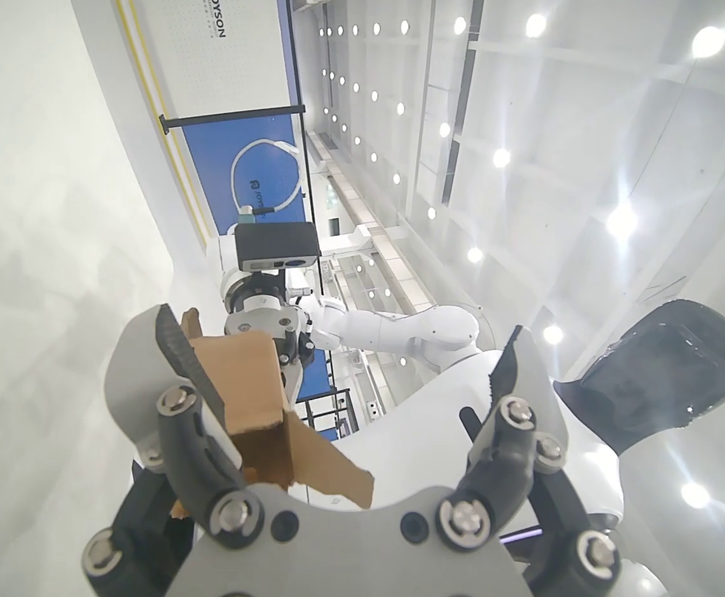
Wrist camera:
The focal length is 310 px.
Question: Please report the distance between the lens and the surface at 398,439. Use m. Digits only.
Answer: 0.457

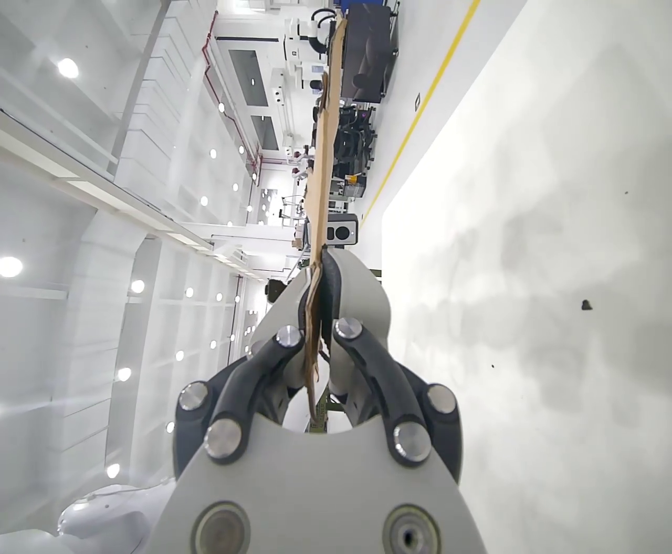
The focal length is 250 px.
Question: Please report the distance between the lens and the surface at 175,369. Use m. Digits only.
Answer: 5.014

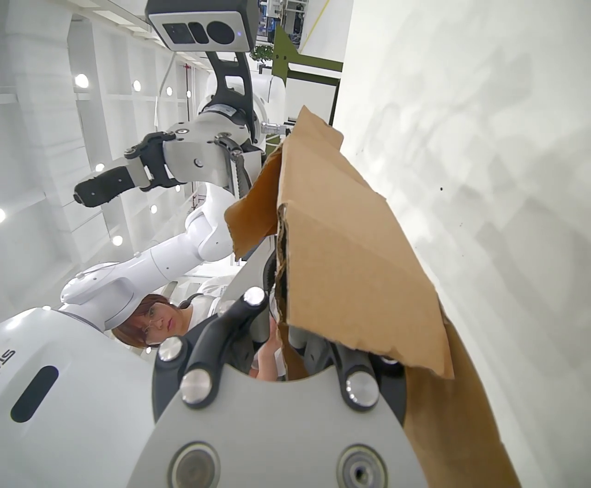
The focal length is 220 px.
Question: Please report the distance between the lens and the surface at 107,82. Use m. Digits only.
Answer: 3.719

